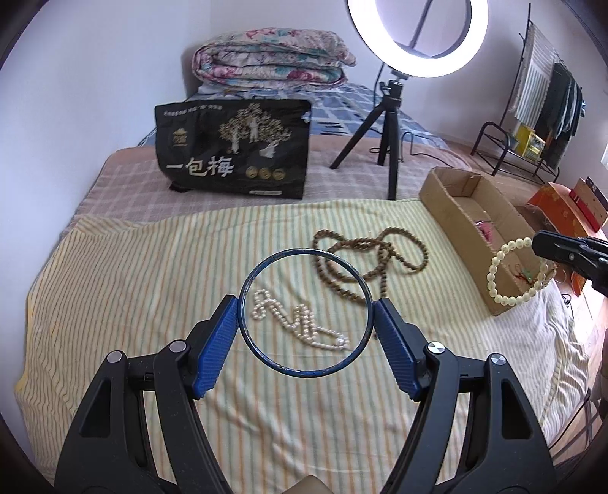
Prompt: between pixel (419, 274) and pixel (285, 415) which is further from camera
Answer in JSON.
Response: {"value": "pixel (419, 274)"}

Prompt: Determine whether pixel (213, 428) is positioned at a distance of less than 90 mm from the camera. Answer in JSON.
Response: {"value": false}

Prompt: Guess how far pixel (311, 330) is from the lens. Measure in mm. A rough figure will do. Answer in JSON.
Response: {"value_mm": 214}

